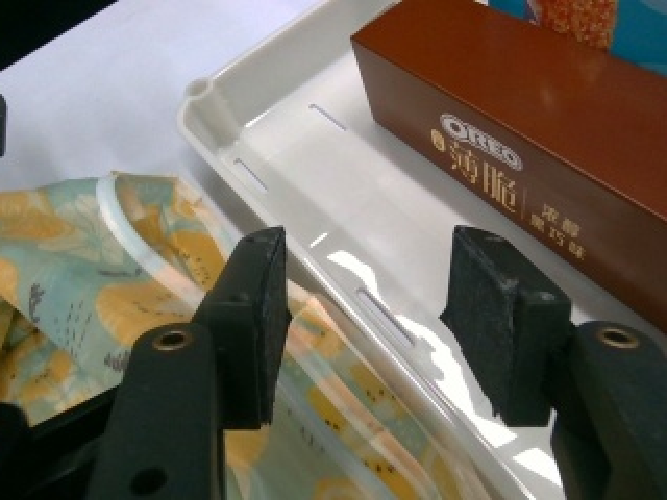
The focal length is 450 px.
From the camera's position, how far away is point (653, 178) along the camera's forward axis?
130mm

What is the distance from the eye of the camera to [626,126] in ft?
0.464

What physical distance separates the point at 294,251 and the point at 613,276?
4.54 inches

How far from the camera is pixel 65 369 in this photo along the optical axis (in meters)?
0.219

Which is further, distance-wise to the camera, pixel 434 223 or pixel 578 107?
pixel 434 223

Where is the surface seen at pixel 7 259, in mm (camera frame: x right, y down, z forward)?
(-113, 3, 159)

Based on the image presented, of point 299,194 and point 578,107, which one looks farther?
point 299,194

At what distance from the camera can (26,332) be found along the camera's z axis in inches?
8.96

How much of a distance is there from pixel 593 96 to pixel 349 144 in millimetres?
124

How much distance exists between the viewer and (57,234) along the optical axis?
18.0 centimetres

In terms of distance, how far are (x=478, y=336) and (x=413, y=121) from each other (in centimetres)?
14.2

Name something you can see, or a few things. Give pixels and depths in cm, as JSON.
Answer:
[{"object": "tray", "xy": [340, 178], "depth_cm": 23.5}]

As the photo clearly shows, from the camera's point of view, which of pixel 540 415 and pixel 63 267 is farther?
pixel 63 267

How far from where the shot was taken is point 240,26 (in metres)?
0.344

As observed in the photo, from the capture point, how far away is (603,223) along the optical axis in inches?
5.67

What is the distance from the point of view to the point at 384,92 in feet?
0.698

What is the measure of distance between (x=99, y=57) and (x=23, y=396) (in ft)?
0.935

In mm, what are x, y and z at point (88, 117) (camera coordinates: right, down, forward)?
(-179, -97, 334)
